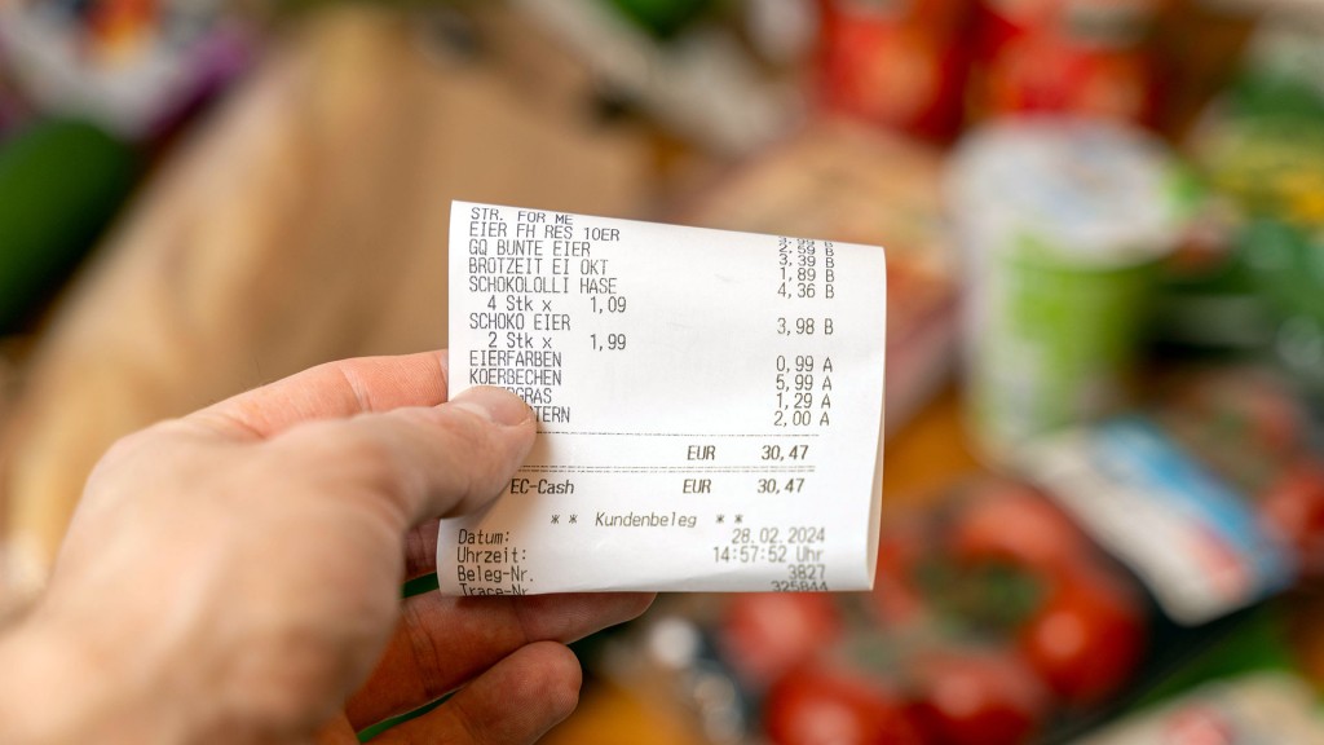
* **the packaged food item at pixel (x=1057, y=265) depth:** 56 cm.
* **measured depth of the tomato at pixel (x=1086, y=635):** 54 cm.
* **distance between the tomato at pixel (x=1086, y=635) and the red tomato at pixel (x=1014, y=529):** 5 cm.
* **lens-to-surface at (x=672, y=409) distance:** 37 cm.
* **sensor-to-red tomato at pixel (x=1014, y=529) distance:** 57 cm.
